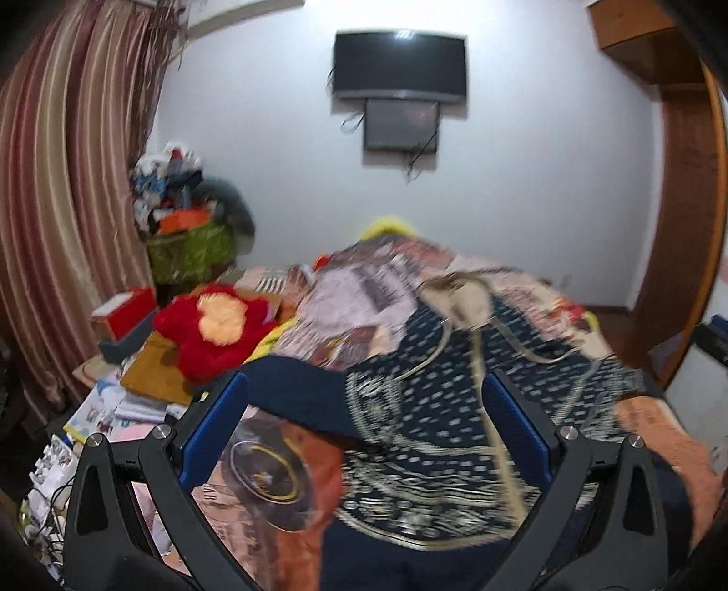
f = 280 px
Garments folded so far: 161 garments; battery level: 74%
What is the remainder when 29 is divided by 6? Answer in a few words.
The remainder is 5.

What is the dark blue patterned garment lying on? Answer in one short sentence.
It is lying on a bed with patterned bedding.

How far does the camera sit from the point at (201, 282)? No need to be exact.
136 cm.

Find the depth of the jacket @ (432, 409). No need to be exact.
41 cm.

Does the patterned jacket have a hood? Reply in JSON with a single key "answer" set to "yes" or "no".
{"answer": "yes"}

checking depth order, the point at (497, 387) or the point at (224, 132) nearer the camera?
The point at (497, 387).

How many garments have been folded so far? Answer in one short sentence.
161 garments have been folded so far.

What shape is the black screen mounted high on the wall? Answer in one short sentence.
The screen is rectangular.

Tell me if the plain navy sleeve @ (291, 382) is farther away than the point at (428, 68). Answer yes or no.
No.

